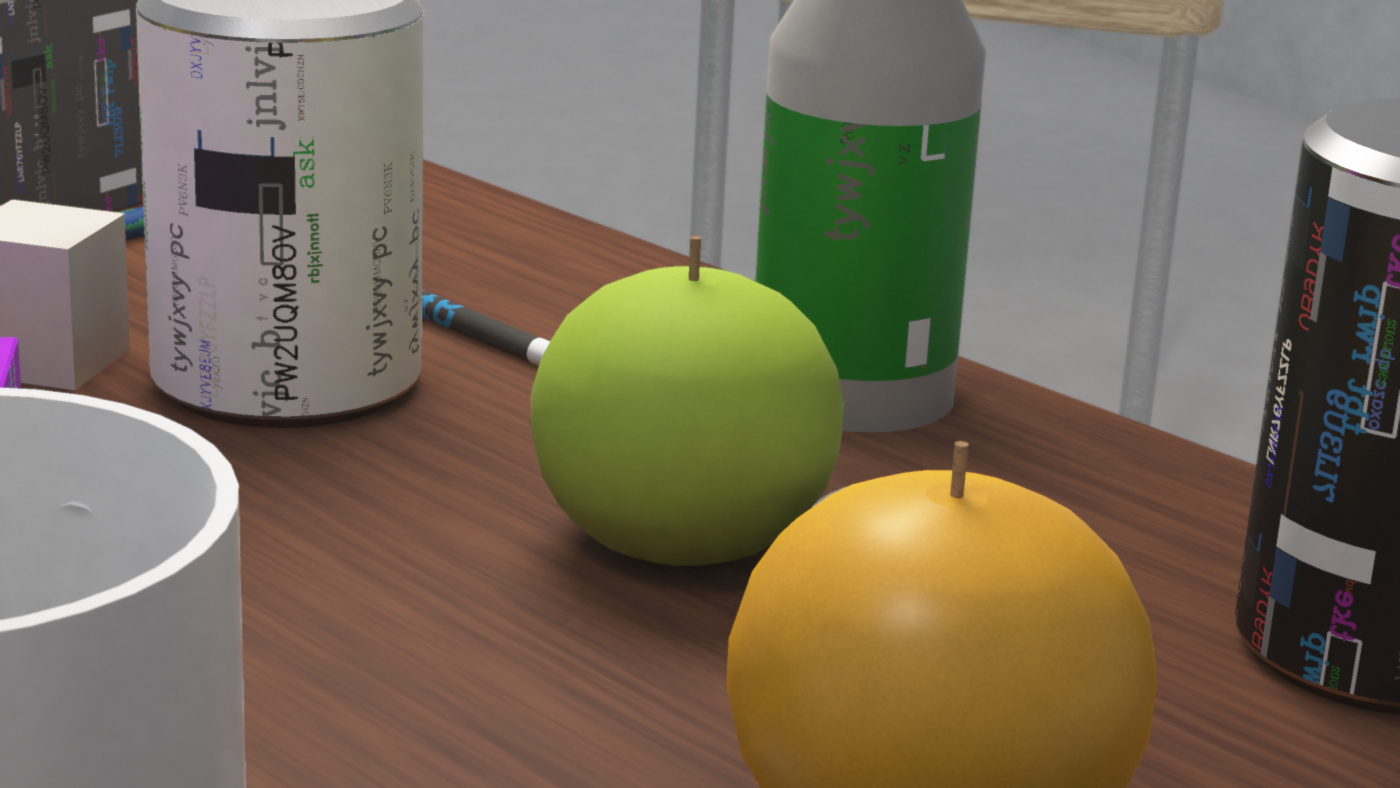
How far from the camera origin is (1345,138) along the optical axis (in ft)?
1.647

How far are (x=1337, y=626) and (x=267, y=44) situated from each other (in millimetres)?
291

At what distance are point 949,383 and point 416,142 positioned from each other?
0.160m

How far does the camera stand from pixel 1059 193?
3.034m

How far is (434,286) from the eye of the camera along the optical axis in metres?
0.757

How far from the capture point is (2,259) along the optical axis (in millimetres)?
655

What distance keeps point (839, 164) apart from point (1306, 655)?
0.185m

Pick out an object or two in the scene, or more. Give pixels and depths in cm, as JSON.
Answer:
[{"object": "can", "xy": [282, 205], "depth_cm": 62.0}]

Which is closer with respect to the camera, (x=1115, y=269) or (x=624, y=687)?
(x=624, y=687)

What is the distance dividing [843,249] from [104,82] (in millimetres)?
282

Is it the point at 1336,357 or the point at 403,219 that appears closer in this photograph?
the point at 1336,357

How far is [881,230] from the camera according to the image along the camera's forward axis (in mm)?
642

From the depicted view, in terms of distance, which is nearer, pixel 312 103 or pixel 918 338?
pixel 312 103

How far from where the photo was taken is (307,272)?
62.8 cm

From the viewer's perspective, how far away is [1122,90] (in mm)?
3536

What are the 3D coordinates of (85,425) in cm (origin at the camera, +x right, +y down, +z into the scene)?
(-9.4, 0.5, 37.5)

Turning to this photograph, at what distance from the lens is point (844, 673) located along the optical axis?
16.64 inches

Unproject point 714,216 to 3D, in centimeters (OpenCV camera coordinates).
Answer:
(1.2, -15.2, 208.4)
